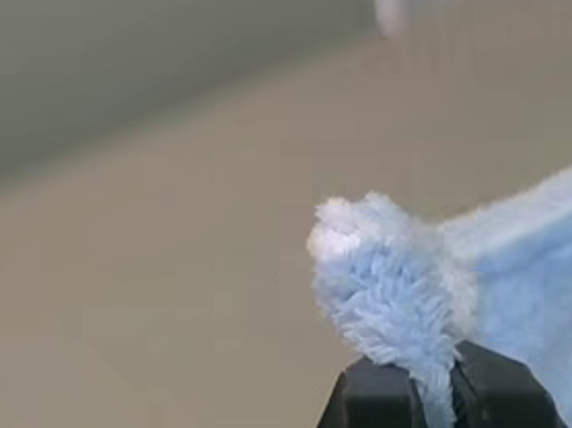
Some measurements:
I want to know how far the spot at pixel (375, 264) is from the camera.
Roughly 89mm
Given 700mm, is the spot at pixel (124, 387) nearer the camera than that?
Yes
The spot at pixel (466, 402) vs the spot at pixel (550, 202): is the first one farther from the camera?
No
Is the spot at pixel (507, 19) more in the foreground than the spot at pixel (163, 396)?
No
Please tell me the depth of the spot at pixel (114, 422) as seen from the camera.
Roughly 323mm
